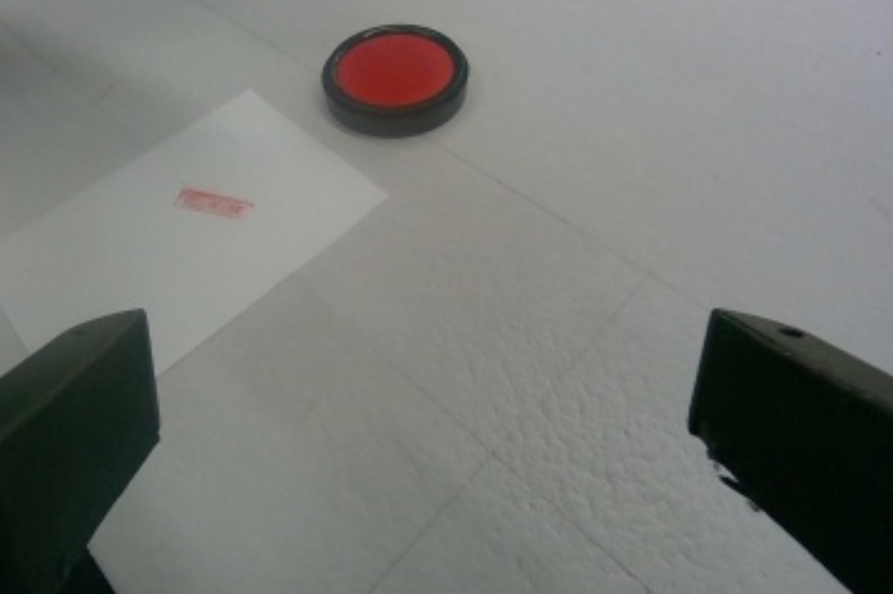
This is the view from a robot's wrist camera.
The thin white paper sheet at 177,239 sits 8.9 in from the camera.
In the real world, the longest dimension of the thin white paper sheet at 177,239 is about 5.7 in.
